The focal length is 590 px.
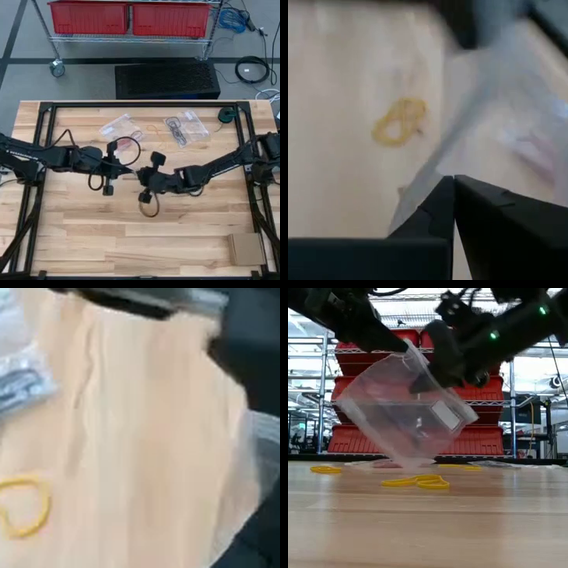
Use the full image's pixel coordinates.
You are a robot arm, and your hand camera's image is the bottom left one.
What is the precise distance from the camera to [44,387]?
0.408 meters

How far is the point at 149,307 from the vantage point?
201 mm

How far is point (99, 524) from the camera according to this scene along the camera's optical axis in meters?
0.330

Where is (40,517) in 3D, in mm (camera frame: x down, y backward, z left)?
(48, -345, 52)

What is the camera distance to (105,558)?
317mm

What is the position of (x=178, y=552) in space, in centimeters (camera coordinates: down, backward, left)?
(6.2, -30.4, -2.0)

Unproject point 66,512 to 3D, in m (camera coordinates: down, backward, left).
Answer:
(0.046, -0.343, 0.038)

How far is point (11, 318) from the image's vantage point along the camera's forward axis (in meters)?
0.471

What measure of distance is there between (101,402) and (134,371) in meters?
0.030

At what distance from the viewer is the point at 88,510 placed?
339 mm

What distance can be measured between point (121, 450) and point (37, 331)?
0.143 m

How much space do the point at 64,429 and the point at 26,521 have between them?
63 millimetres

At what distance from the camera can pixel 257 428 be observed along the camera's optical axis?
151 mm

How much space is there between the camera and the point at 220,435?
340 millimetres

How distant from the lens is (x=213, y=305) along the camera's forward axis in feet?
0.557

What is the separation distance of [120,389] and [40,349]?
82 millimetres
